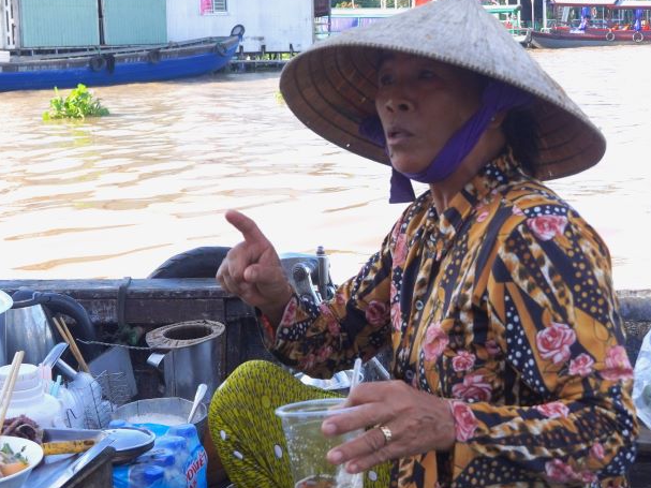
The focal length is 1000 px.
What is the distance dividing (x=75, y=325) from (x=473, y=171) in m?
1.77

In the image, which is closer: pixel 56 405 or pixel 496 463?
pixel 496 463

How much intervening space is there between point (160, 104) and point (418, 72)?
60.8 ft

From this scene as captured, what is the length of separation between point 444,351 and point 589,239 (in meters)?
0.32

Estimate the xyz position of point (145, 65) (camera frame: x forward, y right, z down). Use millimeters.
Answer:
(24848, -4487, -4436)

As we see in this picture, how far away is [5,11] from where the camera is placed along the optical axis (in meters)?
24.1

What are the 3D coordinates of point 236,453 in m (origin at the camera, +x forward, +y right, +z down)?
(2.30, -0.21, 0.48)

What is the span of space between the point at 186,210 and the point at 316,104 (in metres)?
7.01

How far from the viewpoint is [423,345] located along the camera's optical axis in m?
1.83

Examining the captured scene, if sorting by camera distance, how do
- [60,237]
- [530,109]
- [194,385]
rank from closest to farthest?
[530,109], [194,385], [60,237]

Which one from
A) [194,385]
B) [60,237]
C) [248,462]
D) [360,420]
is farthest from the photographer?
[60,237]

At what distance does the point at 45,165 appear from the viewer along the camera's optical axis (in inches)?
474

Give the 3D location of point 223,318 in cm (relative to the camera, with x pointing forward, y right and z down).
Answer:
(332, -34, 25)

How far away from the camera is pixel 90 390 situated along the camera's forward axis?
2677mm

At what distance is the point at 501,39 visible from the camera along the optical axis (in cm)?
187

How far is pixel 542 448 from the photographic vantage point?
154 cm

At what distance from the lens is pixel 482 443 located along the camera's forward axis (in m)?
1.55

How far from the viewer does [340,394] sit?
2774mm

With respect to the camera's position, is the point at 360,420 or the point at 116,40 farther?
the point at 116,40

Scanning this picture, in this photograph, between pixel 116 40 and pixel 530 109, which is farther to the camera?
pixel 116 40

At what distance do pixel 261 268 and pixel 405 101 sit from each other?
0.47 m

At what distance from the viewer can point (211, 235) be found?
8155 mm

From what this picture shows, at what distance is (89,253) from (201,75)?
65.5 feet
